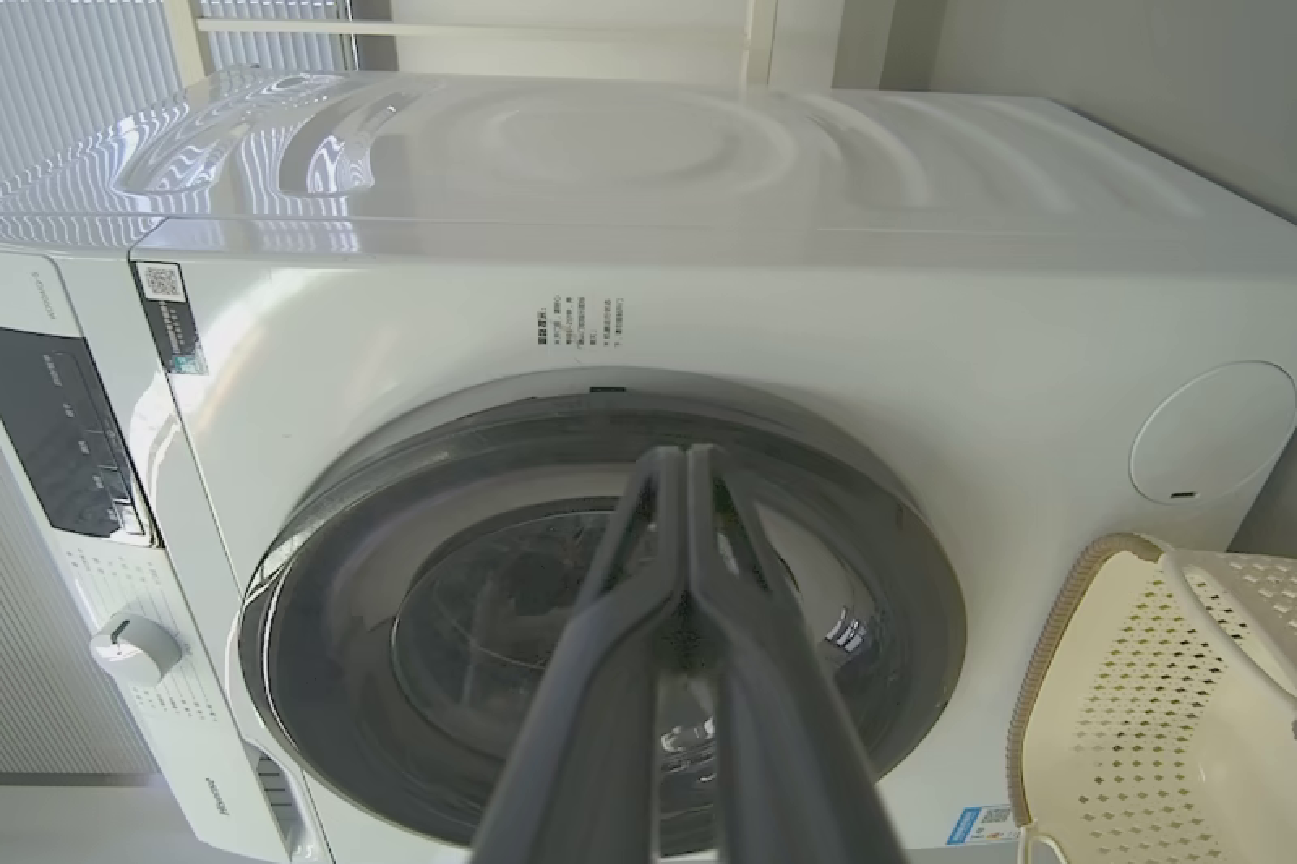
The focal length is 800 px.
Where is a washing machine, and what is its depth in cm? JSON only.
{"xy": [759, 279], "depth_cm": 40.3}
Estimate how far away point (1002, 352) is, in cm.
44.1
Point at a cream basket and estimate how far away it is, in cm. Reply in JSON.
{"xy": [1245, 751], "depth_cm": 55.9}
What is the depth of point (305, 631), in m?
0.468
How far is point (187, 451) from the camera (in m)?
0.427
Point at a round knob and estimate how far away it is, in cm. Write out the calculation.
Pixel: (135, 649)
Opposite edges: (107, 620), (165, 677)
Size in pixels = √((165 − 107)² + (677 − 620)²) = 81 px
Physical size ≈ 5.2 cm
Distance from the camera = focal length × physical size ÷ size in pixels = 800 × 5.2 ÷ 81 = 51.4 cm
